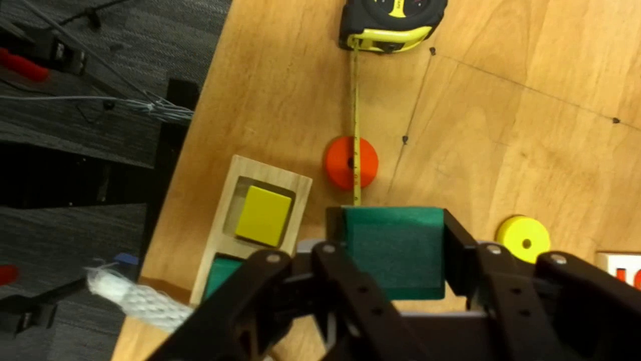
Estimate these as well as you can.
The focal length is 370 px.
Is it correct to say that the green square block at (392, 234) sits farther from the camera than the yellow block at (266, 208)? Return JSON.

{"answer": "no"}

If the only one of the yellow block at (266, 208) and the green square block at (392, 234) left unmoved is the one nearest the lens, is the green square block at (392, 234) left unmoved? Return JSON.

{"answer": "yes"}

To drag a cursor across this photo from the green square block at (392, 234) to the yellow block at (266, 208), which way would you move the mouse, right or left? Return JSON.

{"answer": "left"}

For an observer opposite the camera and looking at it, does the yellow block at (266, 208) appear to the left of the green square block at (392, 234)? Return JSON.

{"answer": "no"}

